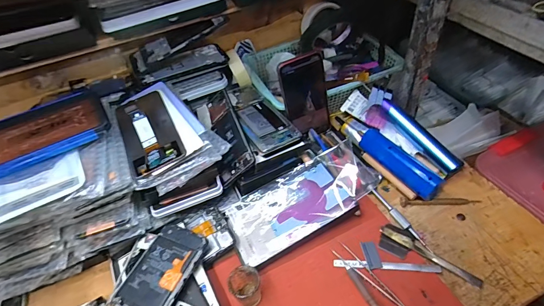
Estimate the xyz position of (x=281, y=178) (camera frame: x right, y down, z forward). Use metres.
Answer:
(0.014, 0.038, 0.473)

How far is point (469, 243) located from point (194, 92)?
45.3 centimetres

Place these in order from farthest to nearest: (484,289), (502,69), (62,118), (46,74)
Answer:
(502,69), (46,74), (62,118), (484,289)

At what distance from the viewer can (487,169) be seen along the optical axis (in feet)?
1.703

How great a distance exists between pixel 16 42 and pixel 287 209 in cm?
40.3

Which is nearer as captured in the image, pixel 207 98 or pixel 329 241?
pixel 329 241

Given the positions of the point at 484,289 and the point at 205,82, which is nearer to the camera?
the point at 484,289

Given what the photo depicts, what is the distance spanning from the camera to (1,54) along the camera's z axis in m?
0.409

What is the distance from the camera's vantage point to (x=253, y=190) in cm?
47.9

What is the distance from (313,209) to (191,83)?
0.946 feet

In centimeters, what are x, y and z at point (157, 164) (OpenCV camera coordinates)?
(-13.9, 1.3, 39.5)

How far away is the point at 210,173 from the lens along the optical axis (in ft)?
1.453

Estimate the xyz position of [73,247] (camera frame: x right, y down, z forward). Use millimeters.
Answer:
(-246, 116, 402)

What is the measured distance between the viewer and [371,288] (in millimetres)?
381

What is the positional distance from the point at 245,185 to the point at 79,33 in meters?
0.303

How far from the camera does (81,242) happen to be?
404 millimetres

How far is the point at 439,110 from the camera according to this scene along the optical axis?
0.713 meters

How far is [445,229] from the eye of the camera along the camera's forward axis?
43.1cm

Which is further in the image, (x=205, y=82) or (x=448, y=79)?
(x=448, y=79)

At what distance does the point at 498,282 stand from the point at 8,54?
66.1 centimetres

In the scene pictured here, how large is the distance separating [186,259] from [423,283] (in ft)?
0.931

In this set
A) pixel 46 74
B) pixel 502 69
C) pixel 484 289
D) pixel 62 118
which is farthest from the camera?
pixel 502 69

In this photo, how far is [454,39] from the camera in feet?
2.344
